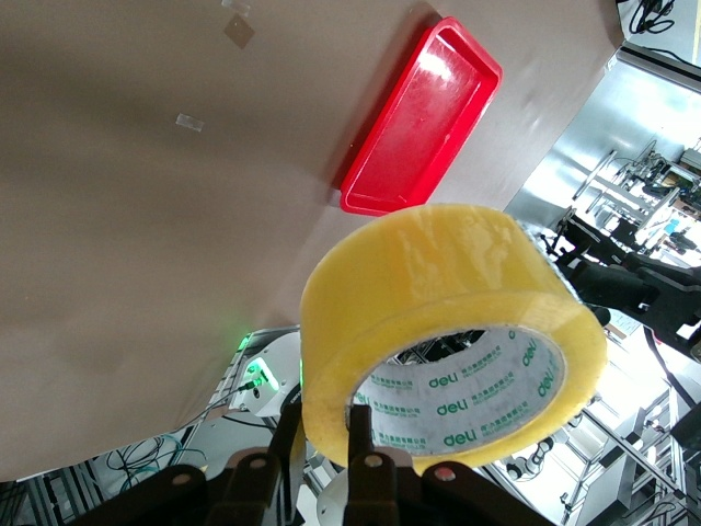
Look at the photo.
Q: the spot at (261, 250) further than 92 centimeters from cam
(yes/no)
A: no
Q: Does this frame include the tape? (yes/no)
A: yes
